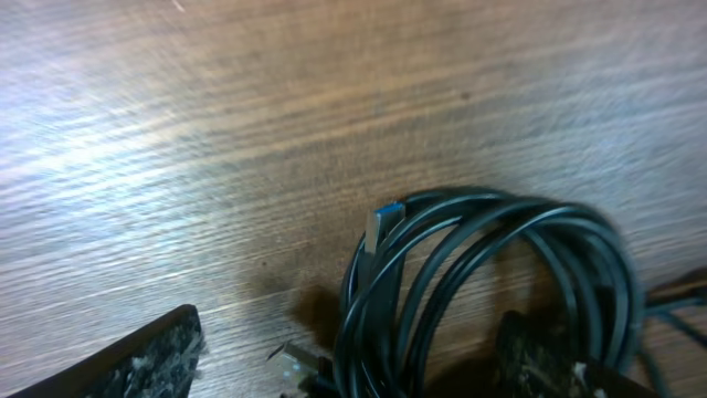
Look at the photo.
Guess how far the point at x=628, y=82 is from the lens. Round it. It's roughly 12 cm from the lens.
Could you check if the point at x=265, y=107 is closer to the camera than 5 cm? No
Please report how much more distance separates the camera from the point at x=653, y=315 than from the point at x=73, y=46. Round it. Depth difference is 2 cm.
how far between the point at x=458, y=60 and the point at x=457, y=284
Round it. They're about 7 cm apart.
